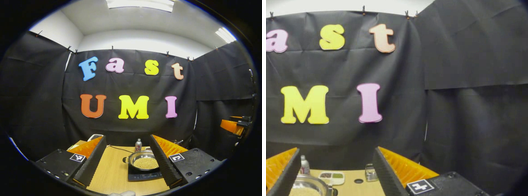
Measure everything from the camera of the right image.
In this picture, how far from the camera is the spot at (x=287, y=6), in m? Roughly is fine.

0.90 m

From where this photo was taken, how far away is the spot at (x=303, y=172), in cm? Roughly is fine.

58 cm

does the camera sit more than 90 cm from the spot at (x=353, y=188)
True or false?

false

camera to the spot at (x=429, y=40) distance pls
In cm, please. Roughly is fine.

103 cm

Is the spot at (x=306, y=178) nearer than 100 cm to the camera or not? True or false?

true

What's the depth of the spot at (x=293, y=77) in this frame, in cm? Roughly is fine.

80 cm

